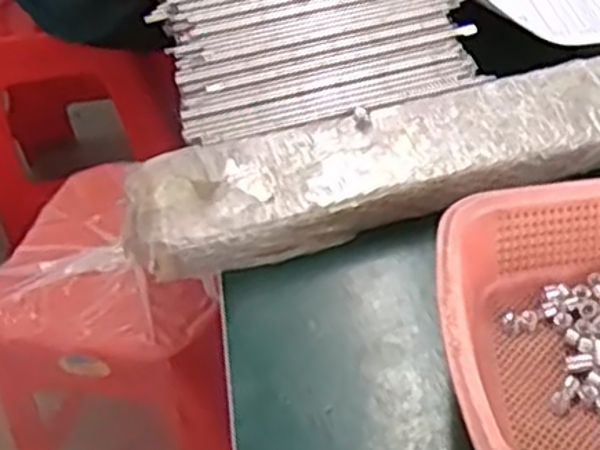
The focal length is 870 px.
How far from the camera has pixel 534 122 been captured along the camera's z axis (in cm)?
67.5

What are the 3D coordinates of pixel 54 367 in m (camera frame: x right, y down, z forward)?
(-0.257, 0.150, 0.986)

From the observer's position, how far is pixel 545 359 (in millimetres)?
556

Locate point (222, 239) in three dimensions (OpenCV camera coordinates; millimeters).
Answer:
(-54, 10, 640)

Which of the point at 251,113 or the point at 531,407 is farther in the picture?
the point at 251,113

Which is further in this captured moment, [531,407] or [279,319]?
[279,319]

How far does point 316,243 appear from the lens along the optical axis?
65.9 cm

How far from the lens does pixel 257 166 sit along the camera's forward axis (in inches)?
26.76

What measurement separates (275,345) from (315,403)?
0.195 ft

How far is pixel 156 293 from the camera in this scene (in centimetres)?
98.3

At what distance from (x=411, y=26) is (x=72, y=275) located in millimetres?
489

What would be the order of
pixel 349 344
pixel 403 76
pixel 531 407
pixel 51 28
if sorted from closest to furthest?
pixel 531 407 → pixel 349 344 → pixel 403 76 → pixel 51 28

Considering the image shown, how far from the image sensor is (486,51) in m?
0.754

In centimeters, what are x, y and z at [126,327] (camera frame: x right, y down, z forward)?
(-17.8, 10.6, 95.4)

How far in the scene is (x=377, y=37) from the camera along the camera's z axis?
753 millimetres

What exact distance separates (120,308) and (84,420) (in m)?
0.148

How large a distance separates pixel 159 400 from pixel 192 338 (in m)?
0.088

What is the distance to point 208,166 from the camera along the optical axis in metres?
0.682

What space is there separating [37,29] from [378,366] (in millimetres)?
1003

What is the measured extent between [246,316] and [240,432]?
9.9 centimetres

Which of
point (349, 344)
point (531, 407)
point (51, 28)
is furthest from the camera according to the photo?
point (51, 28)

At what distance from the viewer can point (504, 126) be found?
0.674 metres

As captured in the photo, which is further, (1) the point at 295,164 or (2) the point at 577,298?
(1) the point at 295,164
